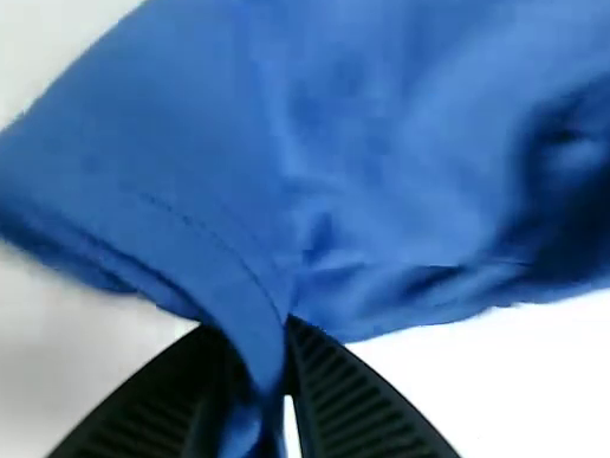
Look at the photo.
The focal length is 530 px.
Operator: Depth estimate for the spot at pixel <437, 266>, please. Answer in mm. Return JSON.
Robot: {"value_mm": 201}
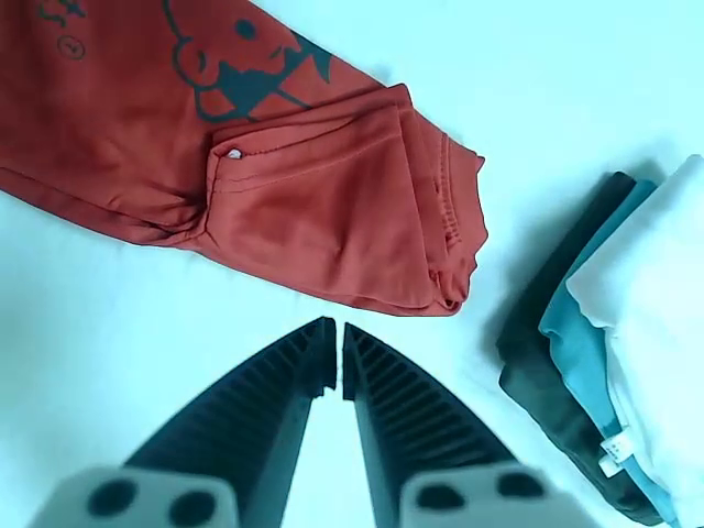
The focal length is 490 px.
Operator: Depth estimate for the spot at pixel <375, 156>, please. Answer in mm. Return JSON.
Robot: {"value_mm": 267}
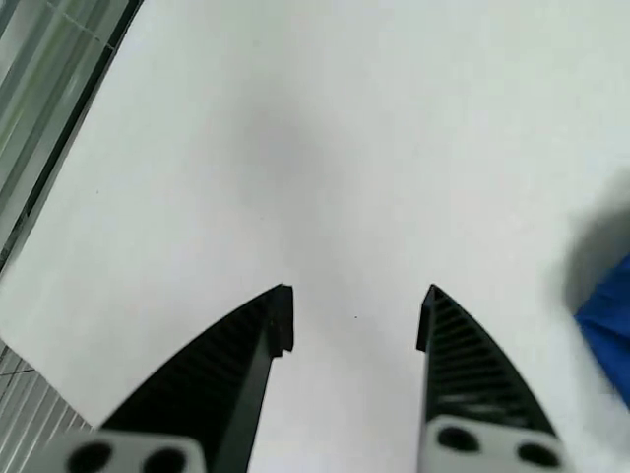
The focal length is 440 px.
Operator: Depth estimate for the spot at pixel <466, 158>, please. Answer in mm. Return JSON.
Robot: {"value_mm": 237}
